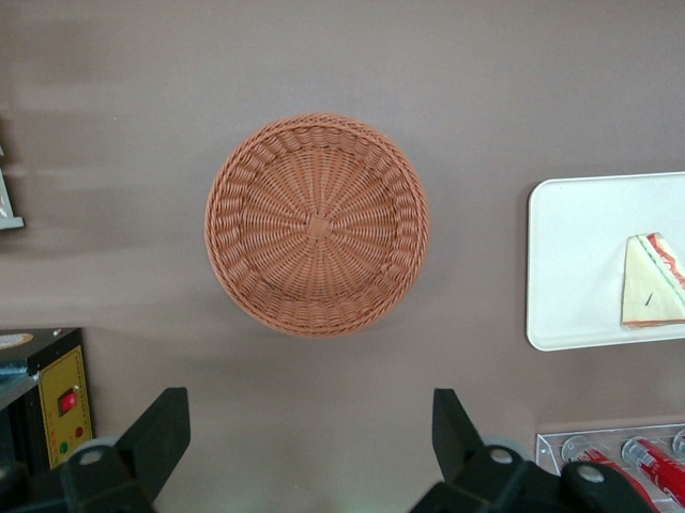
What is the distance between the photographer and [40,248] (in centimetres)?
57.2

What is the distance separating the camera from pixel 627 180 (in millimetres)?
620

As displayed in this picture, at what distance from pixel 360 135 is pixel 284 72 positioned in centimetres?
14.5

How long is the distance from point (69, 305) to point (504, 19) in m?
0.732

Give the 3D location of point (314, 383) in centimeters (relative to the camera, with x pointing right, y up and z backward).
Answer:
(-4.8, -18.6, -63.7)

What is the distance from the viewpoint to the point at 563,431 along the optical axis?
68.6cm

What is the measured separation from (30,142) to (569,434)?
0.921 meters

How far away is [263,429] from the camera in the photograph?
2.109 feet

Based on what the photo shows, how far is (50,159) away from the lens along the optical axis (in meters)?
0.554

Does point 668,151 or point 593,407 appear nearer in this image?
point 668,151

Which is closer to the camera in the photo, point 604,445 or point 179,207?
point 179,207

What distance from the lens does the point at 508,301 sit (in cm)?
64.0

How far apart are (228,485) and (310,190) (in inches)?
18.93

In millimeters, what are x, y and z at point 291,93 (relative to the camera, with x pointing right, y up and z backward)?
(-73, 230, -564)

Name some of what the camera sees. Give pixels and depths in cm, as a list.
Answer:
- sandwich (653, 282): 60.0 cm

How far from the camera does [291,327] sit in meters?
0.563

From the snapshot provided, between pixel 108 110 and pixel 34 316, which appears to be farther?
pixel 34 316

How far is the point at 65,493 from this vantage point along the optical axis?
0.305ft
